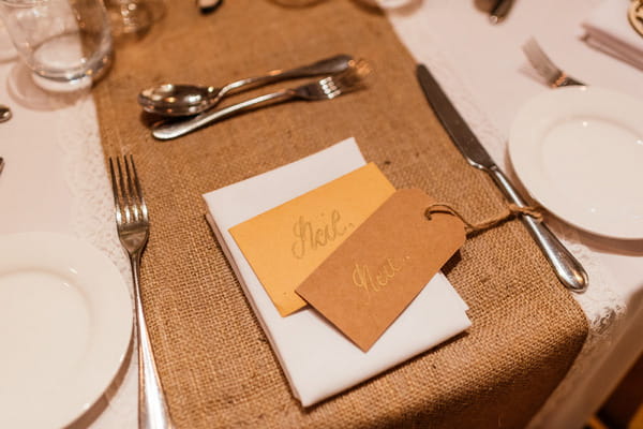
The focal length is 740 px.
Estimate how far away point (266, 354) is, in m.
0.498
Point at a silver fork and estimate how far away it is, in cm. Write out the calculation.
Location: (262, 101)
Edges: (152, 133), (369, 73)
Apparent size = √((369 - 152)² + (133 - 73)²) = 225 px
Physical size ≈ 19.1 cm
Distance from the camera = focal length · physical size / apparent size = 740 · 19.1 / 225 = 62.8 cm
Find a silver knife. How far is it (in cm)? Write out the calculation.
Location: (503, 182)
Edges: (417, 69), (584, 290)
Apparent size = √((584 - 417)² + (290 - 69)²) = 277 px
Physical size ≈ 21.9 cm
Distance from the camera = focal length · physical size / apparent size = 740 · 21.9 / 277 = 58.5 cm
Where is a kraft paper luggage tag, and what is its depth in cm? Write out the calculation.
Location: (383, 266)
Edges: (329, 320), (449, 215)
Apparent size = √((449 - 329)² + (320 - 215)²) = 159 px
Physical size ≈ 10.9 cm
Distance from the camera = focal length · physical size / apparent size = 740 · 10.9 / 159 = 50.7 cm
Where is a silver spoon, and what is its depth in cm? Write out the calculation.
Location: (213, 95)
Edges: (143, 106), (350, 59)
Apparent size = √((350 - 143)² + (106 - 59)²) = 212 px
Physical size ≈ 17.5 cm
Distance from the camera = focal length · physical size / apparent size = 740 · 17.5 / 212 = 61.1 cm
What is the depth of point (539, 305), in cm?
52.6
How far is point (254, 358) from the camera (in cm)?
49.6
